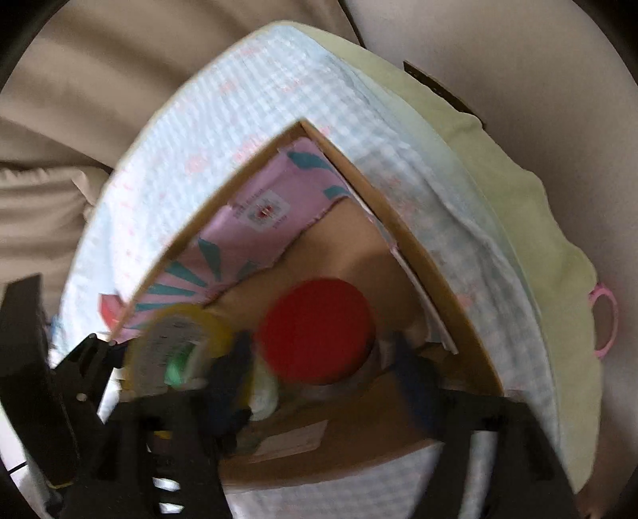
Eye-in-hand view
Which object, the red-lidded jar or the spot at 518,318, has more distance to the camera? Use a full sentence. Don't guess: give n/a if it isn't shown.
Comparing the red-lidded jar with the spot at 518,318, the object at greater depth is the spot at 518,318.
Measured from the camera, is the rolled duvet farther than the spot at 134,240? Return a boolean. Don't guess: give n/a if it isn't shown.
n/a
